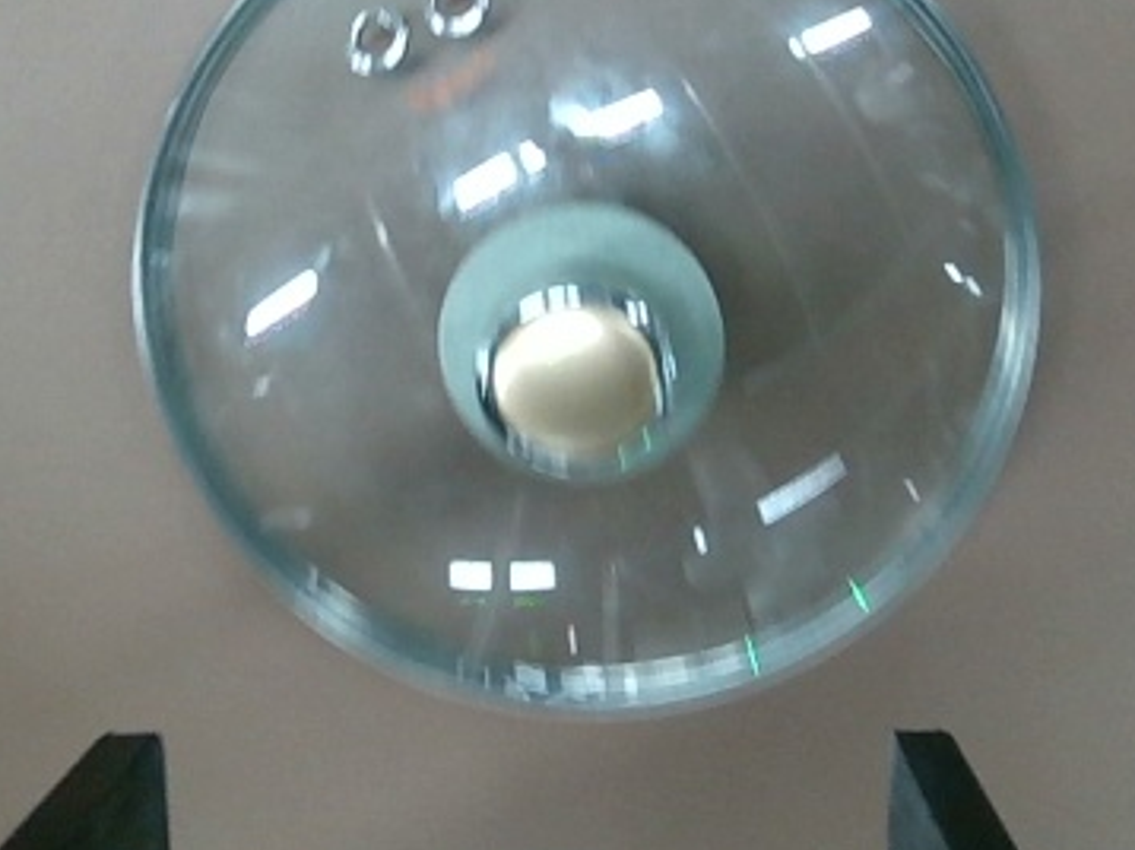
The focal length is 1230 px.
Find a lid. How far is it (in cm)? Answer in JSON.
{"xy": [588, 242], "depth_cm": 29.7}
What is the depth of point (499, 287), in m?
0.296
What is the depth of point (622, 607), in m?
0.357
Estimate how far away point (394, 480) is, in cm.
34.6
